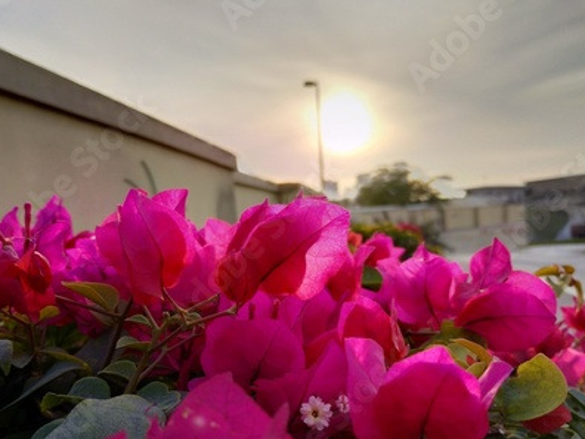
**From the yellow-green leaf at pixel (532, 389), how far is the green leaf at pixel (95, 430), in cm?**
Estimated: 15.9 centimeters.

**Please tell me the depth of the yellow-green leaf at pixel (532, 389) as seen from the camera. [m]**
The yellow-green leaf at pixel (532, 389) sits about 0.344 meters away.

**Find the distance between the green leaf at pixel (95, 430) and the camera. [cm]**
Its depth is about 28.5 centimeters.

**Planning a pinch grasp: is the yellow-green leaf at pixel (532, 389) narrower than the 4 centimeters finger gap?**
yes

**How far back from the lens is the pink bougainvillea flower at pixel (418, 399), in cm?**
Looks like 30.6 centimeters.

